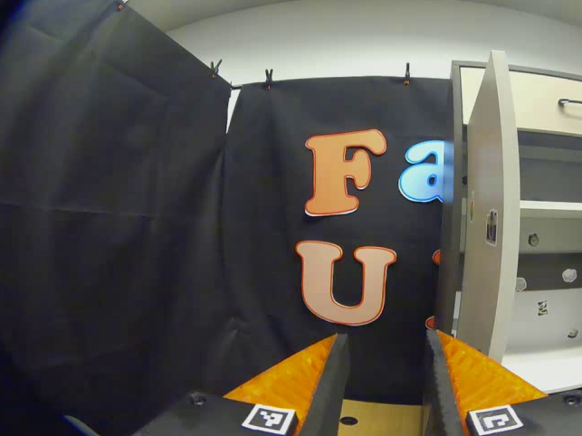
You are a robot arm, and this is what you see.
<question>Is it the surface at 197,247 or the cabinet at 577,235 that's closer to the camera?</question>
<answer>the cabinet at 577,235</answer>
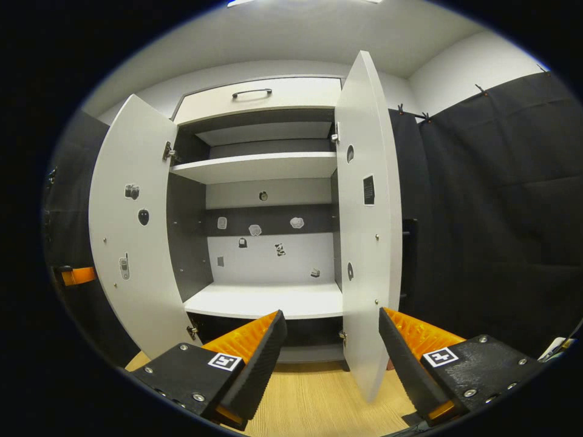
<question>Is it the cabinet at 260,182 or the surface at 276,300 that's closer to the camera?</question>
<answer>the surface at 276,300</answer>
